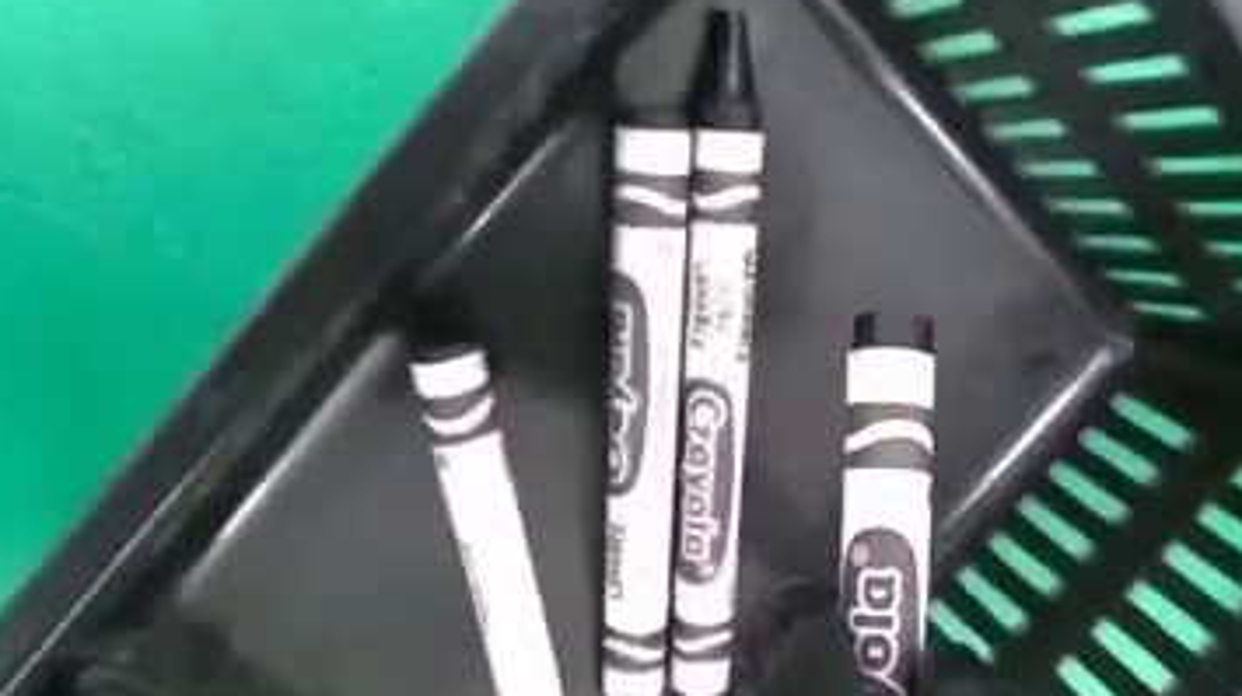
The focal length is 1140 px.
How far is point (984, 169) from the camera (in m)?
0.156
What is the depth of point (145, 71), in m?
0.126
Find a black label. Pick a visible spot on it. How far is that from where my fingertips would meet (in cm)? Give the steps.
Where the fingertips would meet: at (884, 693), depth ≈ 10.9 cm
Black label: at (704, 519), depth ≈ 15.4 cm
Ahead = object depth - fingertip depth = 15.4 - 10.9 = 4.5 cm
Right of the fingertips ≈ -2.0 cm
Down from the fingertips ≈ -1.6 cm
Total distance = sqrt(ahead^2 + right^2 + down^2) = sqrt(4.5^2 + (-2.0)^2 + (-1.6)^2) = 5.2 cm
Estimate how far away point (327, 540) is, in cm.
15.1
